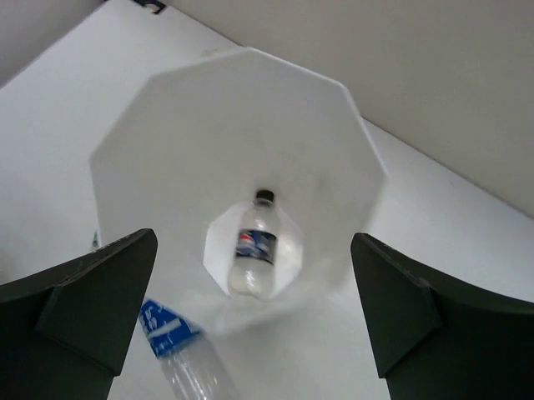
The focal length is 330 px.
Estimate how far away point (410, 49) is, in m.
0.43
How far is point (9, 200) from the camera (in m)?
0.54
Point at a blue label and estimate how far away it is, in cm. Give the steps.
Pixel: (254, 243)
Endpoints: (236, 242), (275, 249)
Span in pixels = √((275 − 236)² + (249 − 242)²) = 40 px
Physical span ≈ 5.5 cm
Distance from the camera = focal length × physical span ÷ span in pixels = 330 × 5.5 ÷ 40 = 45.4 cm
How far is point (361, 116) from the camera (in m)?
0.59
